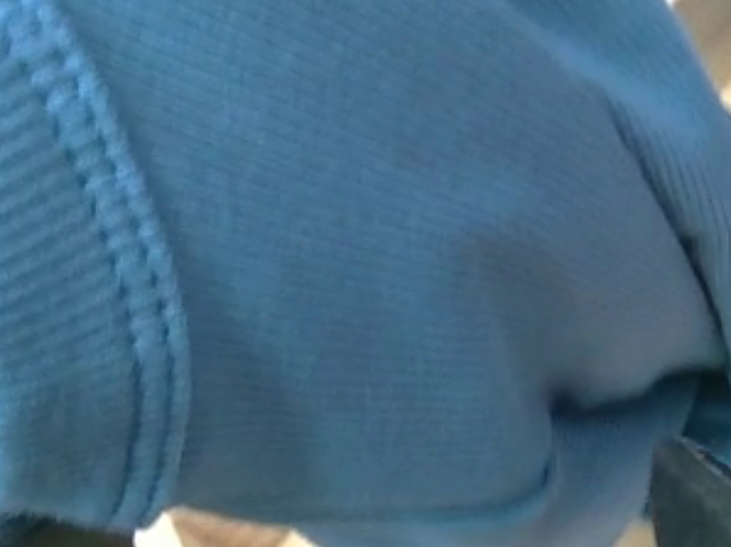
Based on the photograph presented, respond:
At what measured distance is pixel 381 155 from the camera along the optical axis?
11.1cm

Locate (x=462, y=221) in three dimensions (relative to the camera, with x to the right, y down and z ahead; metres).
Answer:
(0.012, -0.006, 0.120)

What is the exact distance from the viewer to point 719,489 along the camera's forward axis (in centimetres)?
11.8

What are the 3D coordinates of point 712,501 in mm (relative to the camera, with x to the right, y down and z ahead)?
(44, 29, 119)

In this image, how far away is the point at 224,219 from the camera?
98 millimetres

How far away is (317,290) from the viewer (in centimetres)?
10.6

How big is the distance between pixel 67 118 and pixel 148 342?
2.2 centimetres

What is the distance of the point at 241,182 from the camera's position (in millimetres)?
99

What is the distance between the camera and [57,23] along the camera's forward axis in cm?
8.7

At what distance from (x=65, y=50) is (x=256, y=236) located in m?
0.03

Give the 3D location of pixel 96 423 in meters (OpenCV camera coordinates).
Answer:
(-0.026, 0.015, 0.093)

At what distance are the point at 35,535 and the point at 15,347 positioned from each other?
31mm

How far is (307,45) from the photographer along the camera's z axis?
4.06 inches

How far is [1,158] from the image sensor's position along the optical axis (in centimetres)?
8.5

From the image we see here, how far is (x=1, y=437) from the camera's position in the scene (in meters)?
0.09
